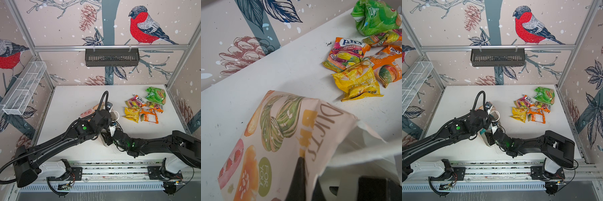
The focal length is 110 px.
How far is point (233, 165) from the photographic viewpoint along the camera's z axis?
0.195 metres

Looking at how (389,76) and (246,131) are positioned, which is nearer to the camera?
(246,131)

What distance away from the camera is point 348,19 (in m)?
0.546

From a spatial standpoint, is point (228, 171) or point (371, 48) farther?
point (371, 48)

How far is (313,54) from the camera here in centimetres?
48.6

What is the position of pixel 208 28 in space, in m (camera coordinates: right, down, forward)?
(-0.333, -0.243, 0.410)

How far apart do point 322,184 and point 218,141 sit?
0.429 meters

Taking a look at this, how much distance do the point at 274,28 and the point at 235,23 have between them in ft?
0.490

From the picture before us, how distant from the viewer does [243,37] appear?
47.6 centimetres

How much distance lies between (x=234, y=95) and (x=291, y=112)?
436 mm

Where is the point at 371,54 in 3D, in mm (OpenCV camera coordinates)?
(267, -164, 421)

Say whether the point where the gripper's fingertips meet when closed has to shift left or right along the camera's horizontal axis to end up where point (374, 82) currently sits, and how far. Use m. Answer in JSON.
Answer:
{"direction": "right", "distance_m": 0.206}

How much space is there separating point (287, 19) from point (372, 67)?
0.407 meters

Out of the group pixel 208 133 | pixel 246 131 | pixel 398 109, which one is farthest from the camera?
pixel 208 133

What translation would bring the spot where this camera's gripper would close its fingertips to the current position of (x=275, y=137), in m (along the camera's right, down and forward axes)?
(-0.031, -0.009, 0.039)

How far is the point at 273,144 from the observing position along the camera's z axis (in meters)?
0.133

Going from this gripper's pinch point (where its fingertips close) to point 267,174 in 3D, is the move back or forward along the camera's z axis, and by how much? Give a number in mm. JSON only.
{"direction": "forward", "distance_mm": 31}

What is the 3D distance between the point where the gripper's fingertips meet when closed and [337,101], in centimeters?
29.8

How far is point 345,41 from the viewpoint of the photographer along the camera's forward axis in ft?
1.435

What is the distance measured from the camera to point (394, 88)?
1.134ft

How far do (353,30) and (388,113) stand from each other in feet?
1.249

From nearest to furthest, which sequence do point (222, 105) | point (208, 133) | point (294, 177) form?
point (294, 177)
point (208, 133)
point (222, 105)

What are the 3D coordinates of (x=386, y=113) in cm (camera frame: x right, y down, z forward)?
(24.3, 3.4, 31.8)

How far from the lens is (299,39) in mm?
554

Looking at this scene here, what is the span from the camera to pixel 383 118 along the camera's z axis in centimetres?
31.4

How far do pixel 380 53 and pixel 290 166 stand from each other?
45.4 centimetres

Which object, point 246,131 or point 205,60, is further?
point 205,60
